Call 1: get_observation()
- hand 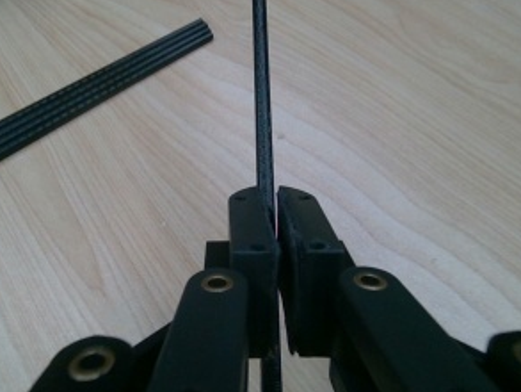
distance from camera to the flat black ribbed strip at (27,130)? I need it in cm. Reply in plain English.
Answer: About 19.4 centimeters.
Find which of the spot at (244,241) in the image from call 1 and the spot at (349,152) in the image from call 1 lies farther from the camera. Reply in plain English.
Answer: That's the spot at (349,152) in the image from call 1.
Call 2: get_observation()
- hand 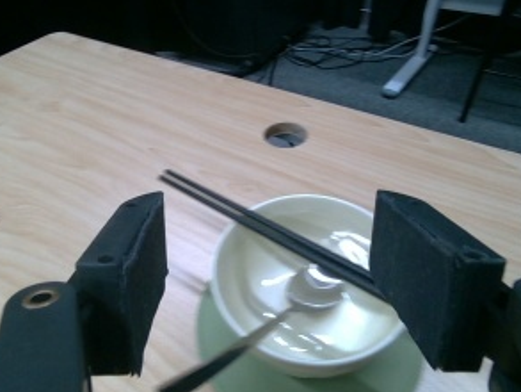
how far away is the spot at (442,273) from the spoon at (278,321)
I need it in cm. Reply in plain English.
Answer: My estimate is 19.2 centimeters.
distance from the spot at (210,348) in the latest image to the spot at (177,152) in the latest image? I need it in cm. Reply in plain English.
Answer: About 23.4 centimeters apart.
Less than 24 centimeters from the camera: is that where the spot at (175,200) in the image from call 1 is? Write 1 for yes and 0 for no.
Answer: 1
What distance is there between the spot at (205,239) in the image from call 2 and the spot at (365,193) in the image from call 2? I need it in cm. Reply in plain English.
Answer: Close to 16.0 centimeters.
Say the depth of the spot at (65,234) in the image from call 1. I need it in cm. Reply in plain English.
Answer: About 17.1 centimeters from the camera.
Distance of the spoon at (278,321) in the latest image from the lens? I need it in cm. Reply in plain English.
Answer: It's roughly 25.1 centimeters from the lens.
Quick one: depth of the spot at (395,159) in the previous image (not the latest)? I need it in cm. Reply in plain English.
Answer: Depth: 19.6 centimeters.
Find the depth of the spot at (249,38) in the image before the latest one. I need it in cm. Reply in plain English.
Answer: The spot at (249,38) in the image before the latest one sits about 23.6 centimeters away.
